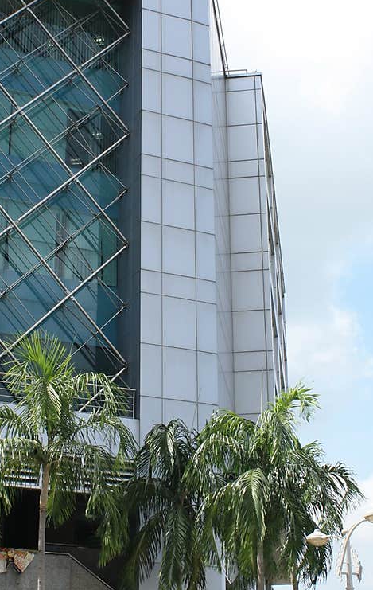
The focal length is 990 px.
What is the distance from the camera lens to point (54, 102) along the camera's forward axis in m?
42.3

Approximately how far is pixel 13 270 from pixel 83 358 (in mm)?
4400

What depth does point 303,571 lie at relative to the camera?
24.4 meters

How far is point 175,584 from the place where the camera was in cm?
2902

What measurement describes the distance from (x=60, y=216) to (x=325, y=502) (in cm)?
2009

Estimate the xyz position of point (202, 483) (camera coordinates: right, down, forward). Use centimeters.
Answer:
(43, 510, 2670)

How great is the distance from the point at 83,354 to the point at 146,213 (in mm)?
5975

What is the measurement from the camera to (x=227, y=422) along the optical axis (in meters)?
25.5

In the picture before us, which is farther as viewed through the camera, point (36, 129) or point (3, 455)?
point (36, 129)

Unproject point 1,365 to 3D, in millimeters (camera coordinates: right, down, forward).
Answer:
(-6924, 2616, 36842)

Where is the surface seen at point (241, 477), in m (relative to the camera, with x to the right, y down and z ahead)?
(1.33, 4.41, 23.89)

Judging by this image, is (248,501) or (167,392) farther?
(167,392)

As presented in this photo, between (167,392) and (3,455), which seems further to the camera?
(167,392)

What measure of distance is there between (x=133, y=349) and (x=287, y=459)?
13828 millimetres

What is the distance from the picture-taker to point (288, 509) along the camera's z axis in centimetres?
2376

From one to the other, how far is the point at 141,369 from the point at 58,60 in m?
15.2

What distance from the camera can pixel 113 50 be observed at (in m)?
44.1

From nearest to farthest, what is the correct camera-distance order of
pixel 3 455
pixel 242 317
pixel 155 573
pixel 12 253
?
pixel 3 455 → pixel 155 573 → pixel 12 253 → pixel 242 317

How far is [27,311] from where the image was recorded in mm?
38524

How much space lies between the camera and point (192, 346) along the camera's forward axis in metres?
36.7

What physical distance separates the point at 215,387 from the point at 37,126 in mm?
13495

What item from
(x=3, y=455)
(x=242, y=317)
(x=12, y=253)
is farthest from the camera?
(x=242, y=317)

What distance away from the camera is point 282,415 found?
2489 centimetres
